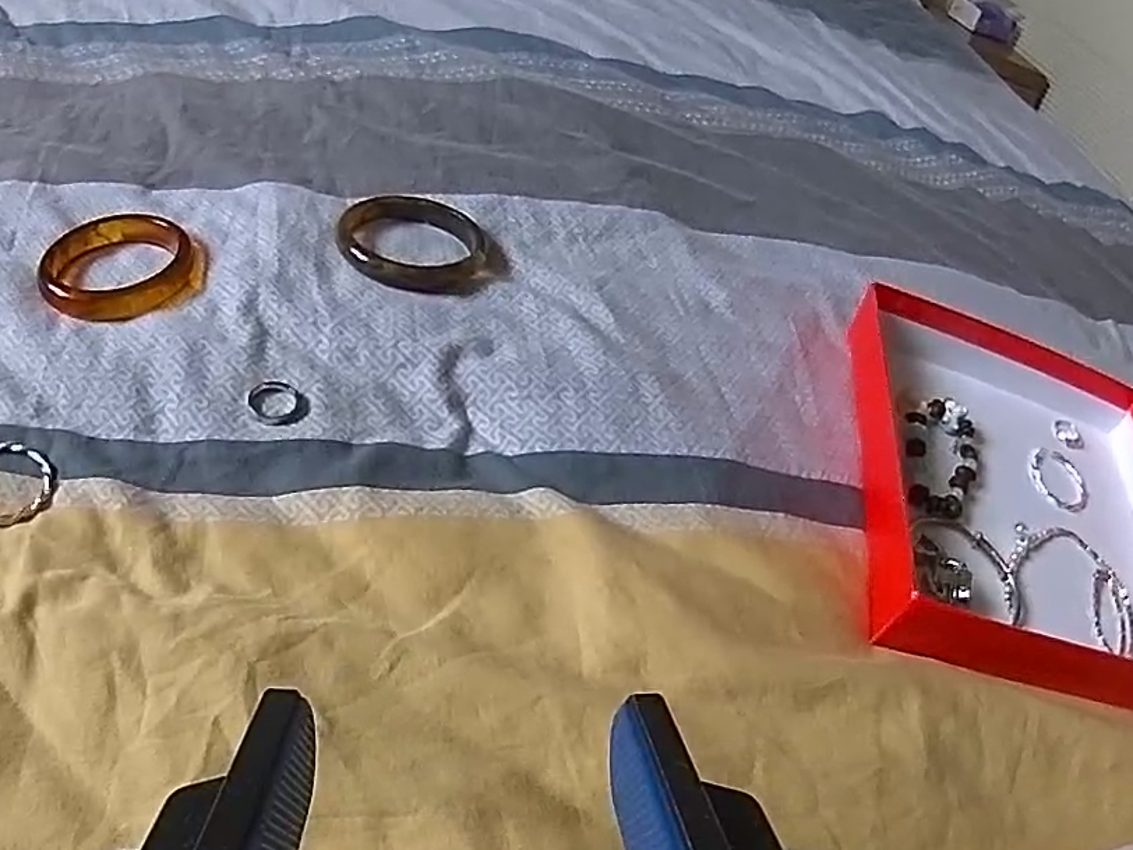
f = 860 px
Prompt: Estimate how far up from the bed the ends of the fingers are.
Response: The drop is 4.9 inches.

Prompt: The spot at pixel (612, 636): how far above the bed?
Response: Its height is 0.0 inches.

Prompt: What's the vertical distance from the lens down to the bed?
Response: The camera is at 9.7 inches.

